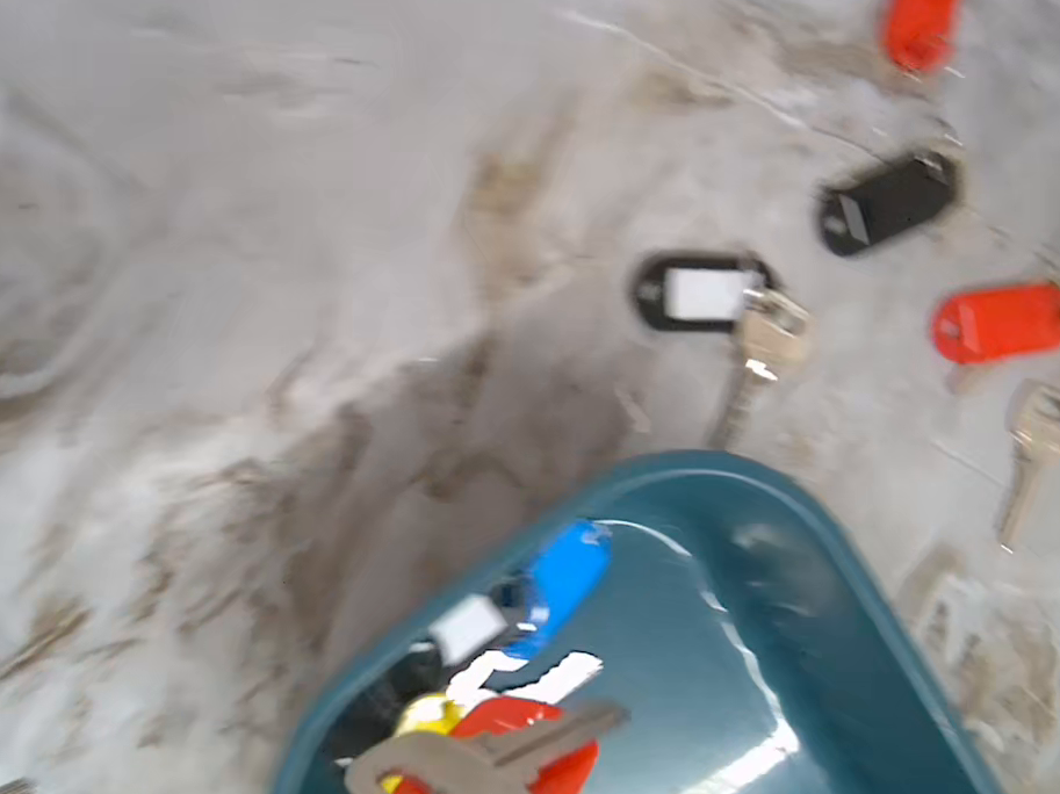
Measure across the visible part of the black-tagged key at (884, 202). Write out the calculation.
Real size: about 5.0 cm
Opposite edges: (819, 229), (959, 172)
Size in pixels = sqrt((959 - 819)^2 + (229 - 172)^2) = 151 px
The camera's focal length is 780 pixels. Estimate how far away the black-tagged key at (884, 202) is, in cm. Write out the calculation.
Depth = focal length * real size / size in pixels = 780 * 5.0 / 151 = 25.8 cm
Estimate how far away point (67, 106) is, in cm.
23.0
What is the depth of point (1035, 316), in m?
0.263
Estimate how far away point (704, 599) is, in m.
0.253
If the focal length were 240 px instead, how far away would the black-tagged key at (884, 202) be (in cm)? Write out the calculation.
Depth = focal length * real size / size in pixels = 240 * 5.0 / 151 = 7.9 cm
